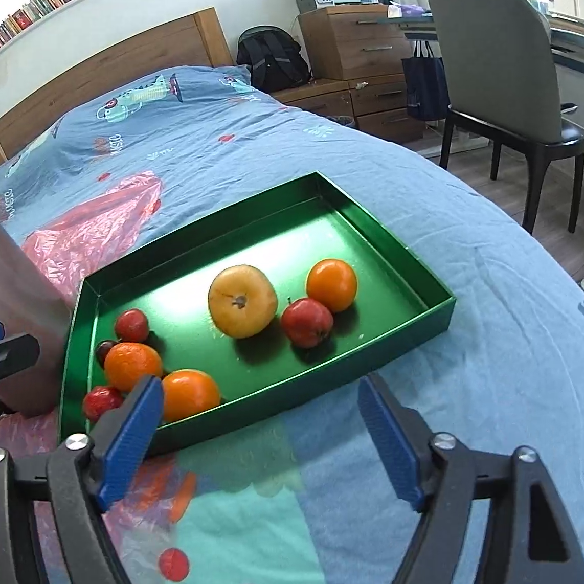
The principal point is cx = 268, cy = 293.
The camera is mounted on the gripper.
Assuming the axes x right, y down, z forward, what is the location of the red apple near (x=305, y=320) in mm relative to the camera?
(29, 18, 205)
